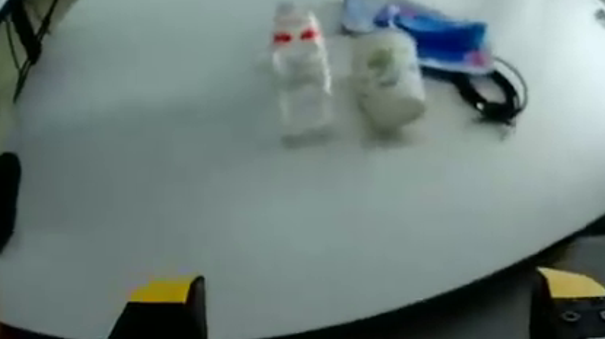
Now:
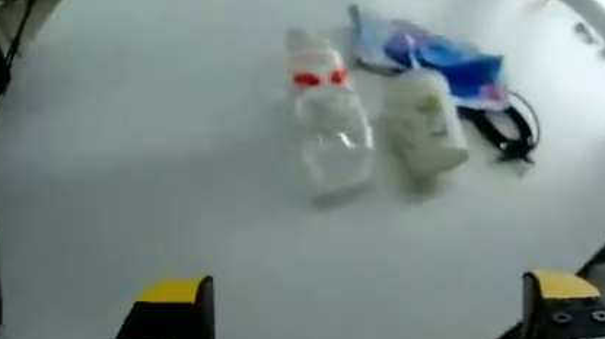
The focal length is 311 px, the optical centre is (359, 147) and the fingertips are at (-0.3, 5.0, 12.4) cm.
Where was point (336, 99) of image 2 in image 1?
[307, 55]
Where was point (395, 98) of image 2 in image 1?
[357, 54]
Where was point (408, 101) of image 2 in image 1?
[365, 54]
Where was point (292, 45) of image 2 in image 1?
[279, 15]
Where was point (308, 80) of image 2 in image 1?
[283, 38]
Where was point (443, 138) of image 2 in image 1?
[393, 88]
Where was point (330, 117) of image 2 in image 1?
[301, 70]
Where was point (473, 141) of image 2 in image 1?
[449, 101]
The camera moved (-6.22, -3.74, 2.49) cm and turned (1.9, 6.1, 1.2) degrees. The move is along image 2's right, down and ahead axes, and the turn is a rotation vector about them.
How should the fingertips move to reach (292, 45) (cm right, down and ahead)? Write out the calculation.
Same point in image 1: (279, 15)
Lens distortion: too large to triangulate
Depth by eye ≈ 28.7 cm
Right of the camera ≈ -6.6 cm
Down from the camera ≈ -9.9 cm
From the fingertips = (right, down, depth) − fingertips = (-6.6, -9.9, 28.7) − (-0.3, 5.0, 12.4) = (-6.3, -14.9, 16.3) cm
Between the fingers? no
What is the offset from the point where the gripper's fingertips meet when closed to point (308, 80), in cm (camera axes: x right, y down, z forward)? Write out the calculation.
Same point in image 1: (283, 38)
Lens distortion: too large to triangulate
Depth by eye ≈ 24.4 cm
Right of the camera ≈ -4.1 cm
Down from the camera ≈ -5.4 cm
From the fingertips = (right, down, depth) − fingertips = (-4.1, -5.4, 24.4) − (-0.3, 5.0, 12.4) = (-3.8, -10.4, 12.0) cm
Between the fingers? no
